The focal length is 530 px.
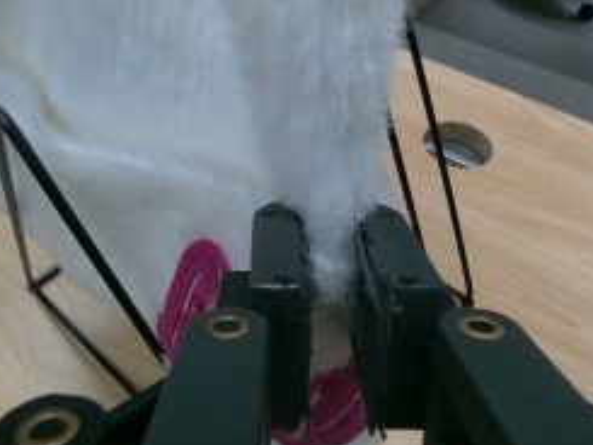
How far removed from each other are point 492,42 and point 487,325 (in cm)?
166.8

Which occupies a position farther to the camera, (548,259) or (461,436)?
(548,259)

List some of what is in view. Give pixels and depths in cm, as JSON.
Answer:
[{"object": "hat", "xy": [168, 78], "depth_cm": 13.0}]

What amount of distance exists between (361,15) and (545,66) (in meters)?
1.603

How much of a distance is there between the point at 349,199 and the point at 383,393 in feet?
0.117

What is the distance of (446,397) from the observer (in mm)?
71

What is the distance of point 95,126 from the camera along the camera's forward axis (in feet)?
0.506

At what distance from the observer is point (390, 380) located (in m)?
0.080

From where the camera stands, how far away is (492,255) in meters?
0.319

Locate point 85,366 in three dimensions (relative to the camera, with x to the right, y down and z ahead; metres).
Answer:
(-0.107, 0.073, 0.263)

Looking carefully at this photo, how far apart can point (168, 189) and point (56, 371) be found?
6.78 inches

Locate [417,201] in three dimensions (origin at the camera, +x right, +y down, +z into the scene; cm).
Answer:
(7.9, -1.4, 34.5)

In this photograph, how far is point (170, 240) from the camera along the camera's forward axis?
152 mm

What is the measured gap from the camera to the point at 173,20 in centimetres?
12.0

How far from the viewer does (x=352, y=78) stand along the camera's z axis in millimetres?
90

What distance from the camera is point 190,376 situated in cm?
6.2

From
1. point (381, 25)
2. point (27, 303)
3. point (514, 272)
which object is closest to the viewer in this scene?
point (381, 25)

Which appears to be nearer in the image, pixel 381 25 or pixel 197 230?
pixel 381 25
